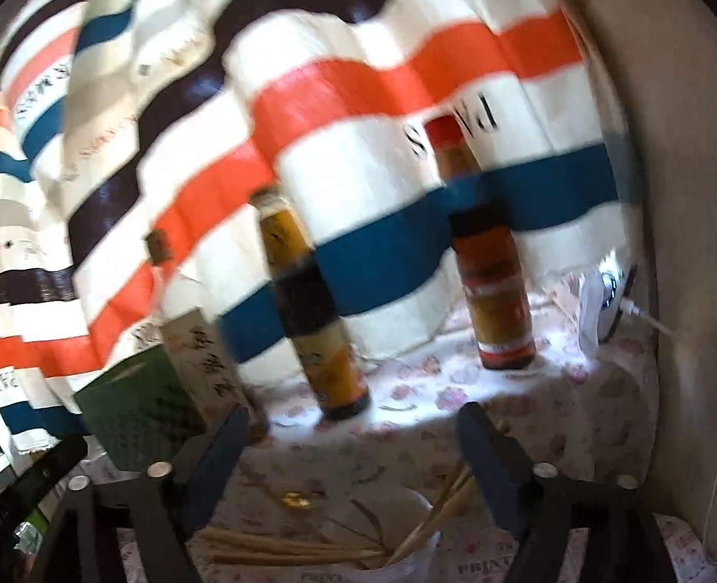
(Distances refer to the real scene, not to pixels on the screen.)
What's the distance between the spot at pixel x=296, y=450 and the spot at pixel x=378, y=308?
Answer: Approximately 16.9cm.
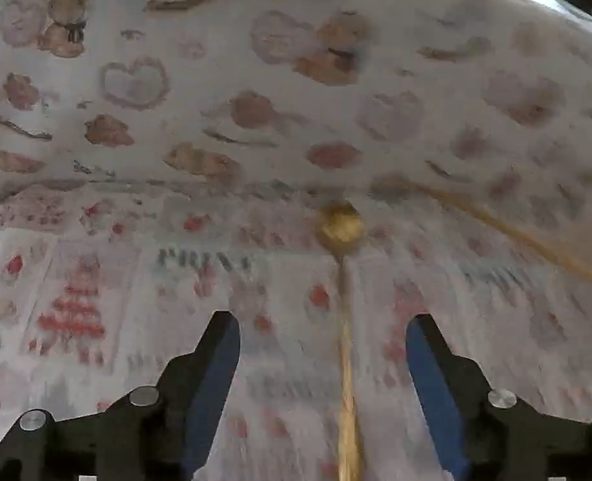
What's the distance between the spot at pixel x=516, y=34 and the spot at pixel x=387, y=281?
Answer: Approximately 15.5cm.
